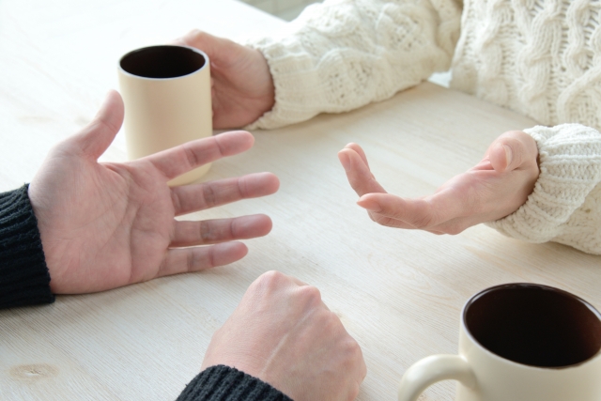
- Please tell me the depth of the white ceramic mug @ (165, 101) as seen from the camera. [mm] A rough figure will do.
- 773mm from the camera.
- What's the depth to the cup rim @ (158, 46) (mm)? A rough figure will do.
- Looks like 811mm.
- Is point (413, 160) nearer to the camera than point (259, 294), or the other way round?
- It looks like point (259, 294) is nearer.
